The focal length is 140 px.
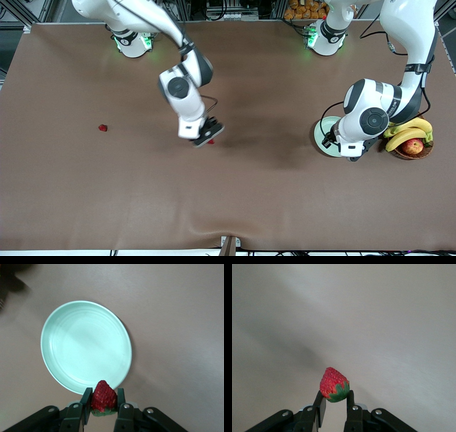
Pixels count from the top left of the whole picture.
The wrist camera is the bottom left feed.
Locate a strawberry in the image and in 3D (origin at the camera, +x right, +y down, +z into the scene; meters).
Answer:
(104,397), at (-0.009, 0.049, 0.140)

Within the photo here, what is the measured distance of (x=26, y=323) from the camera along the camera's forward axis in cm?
32.4

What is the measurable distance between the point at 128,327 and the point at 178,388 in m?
0.161

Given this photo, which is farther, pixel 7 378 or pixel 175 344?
pixel 7 378

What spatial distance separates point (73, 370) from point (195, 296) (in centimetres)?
28.6

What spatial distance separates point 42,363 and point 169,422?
1.079ft

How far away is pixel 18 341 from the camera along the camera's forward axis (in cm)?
34.1

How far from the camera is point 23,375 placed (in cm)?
36.3

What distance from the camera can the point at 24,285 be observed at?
30.1 cm

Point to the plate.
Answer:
[85, 346]

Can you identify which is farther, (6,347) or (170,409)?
(6,347)

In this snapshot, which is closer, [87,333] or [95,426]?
[87,333]

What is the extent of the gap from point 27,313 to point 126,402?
316mm

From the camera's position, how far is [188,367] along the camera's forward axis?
26.3 cm

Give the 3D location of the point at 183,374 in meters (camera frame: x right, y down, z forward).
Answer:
(0.140, 0.050, 0.269)

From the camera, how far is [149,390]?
0.293 m

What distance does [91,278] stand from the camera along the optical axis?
0.871ft

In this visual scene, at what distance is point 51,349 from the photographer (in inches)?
12.17

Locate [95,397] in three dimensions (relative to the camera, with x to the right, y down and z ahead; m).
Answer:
(-0.019, 0.051, 0.143)
